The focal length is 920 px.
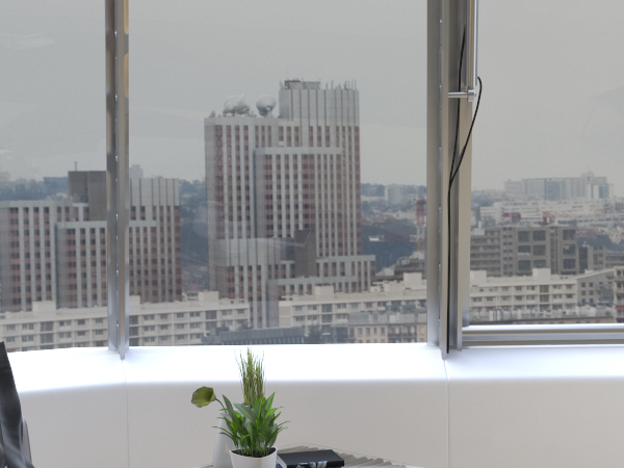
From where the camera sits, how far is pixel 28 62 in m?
4.35

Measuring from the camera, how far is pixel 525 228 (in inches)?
183

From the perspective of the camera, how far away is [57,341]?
4806 millimetres

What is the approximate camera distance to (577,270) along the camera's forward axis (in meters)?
4.69

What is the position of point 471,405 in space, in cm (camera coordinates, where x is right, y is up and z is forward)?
(75, -81, 432)

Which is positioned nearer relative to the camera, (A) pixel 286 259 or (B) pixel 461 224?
(B) pixel 461 224

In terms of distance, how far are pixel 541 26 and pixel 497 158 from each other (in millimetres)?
656

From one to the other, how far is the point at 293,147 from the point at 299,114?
6.4 inches

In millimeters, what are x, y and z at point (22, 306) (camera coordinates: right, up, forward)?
(-1460, -366, 4665)

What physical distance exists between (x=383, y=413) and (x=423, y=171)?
1.21 m

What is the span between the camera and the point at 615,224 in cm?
461

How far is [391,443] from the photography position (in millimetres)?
4348

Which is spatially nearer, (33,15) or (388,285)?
(33,15)

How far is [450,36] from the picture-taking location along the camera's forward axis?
437 centimetres

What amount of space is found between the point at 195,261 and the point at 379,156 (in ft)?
3.61

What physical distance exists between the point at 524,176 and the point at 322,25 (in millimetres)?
1236

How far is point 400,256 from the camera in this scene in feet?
15.5

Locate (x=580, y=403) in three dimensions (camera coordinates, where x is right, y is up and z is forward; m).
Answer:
(1.26, -0.79, 4.29)

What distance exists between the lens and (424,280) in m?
4.76

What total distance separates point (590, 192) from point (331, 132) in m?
1.32

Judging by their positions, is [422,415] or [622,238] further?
[622,238]
